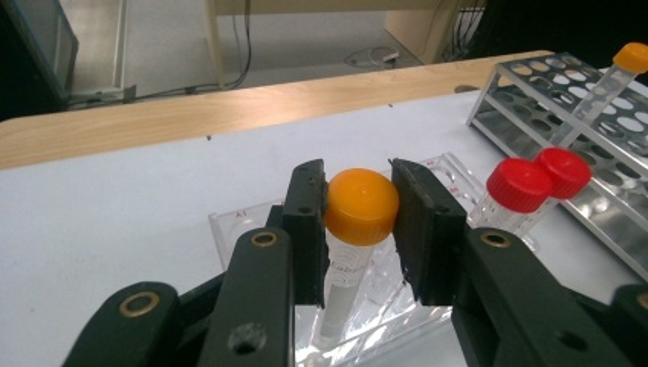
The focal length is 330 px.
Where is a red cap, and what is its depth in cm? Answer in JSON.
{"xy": [518, 184], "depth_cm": 12.2}
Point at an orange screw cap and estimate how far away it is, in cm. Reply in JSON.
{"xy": [362, 194], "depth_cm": 10.0}
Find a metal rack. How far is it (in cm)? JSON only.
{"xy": [537, 87], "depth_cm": 28.9}
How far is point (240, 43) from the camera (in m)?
1.85
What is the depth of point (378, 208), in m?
0.10
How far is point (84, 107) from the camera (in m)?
1.38
